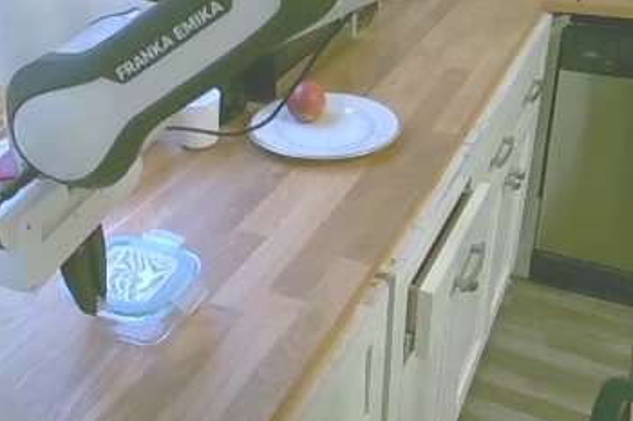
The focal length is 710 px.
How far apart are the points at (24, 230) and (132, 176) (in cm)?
17.4
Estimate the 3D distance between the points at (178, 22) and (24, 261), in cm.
27.5
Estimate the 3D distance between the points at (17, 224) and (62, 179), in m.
0.116
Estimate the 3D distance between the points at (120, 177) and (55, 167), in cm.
4.5
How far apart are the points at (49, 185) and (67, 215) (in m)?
0.039
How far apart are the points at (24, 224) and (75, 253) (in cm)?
10.4
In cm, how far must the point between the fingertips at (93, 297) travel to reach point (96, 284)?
2.5
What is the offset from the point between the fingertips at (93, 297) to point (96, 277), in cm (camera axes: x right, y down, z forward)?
0.7, -2.4, -1.7
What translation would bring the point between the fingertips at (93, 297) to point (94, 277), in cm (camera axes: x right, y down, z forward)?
0.6, -2.5, -2.3
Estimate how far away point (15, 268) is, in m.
0.595
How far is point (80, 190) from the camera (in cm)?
65.6
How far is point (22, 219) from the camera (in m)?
0.580
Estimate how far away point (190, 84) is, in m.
0.437
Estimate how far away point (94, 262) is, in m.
0.709
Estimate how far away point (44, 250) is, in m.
0.612
